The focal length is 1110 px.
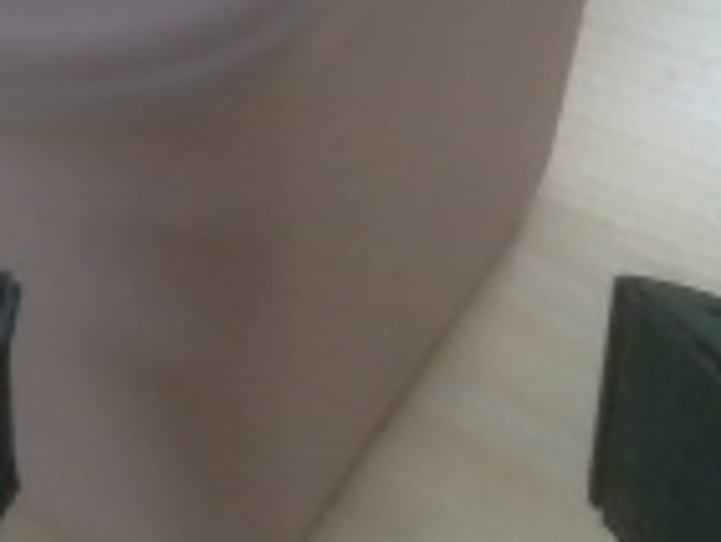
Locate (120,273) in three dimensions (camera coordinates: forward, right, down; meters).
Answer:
(0.137, -0.030, 0.000)

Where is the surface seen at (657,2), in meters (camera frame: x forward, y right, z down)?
(0.330, 0.082, -0.076)

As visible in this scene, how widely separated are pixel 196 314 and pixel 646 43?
0.692ft

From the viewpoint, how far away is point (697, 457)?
0.299ft

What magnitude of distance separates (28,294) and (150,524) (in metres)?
0.057

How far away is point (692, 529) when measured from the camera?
93mm

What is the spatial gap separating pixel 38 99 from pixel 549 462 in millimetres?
147

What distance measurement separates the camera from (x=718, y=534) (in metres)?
0.089

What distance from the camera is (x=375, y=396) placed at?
21.4 centimetres

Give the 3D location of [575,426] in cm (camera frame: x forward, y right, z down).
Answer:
(23.4, 4.3, 3.2)

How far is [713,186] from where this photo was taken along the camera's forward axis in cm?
28.2

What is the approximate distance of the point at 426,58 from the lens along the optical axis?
165 millimetres

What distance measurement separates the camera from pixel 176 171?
0.124 m

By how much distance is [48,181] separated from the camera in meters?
0.126

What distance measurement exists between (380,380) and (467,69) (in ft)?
0.204

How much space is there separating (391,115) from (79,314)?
0.173 feet

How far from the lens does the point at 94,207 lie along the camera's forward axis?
0.420ft
